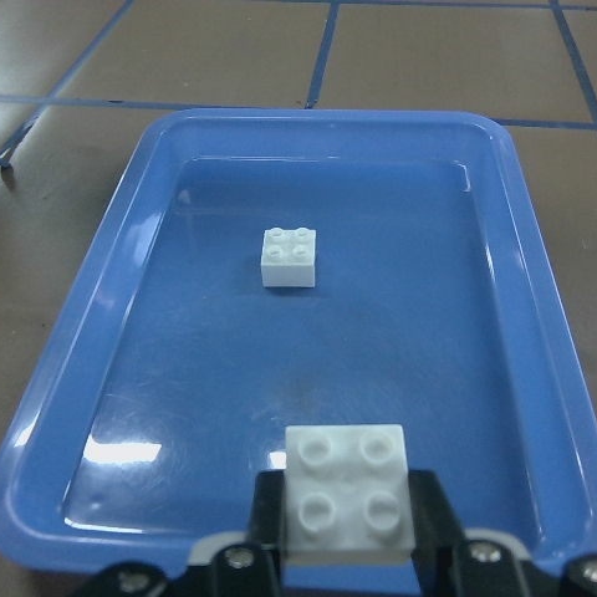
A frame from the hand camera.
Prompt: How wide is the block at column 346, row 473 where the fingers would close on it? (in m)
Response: A gripper closing on the block at column 346, row 473 needs an opening of about 0.031m.

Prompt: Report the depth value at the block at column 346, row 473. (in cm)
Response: From the viewpoint of this photo, the block at column 346, row 473 is 15.1cm away.

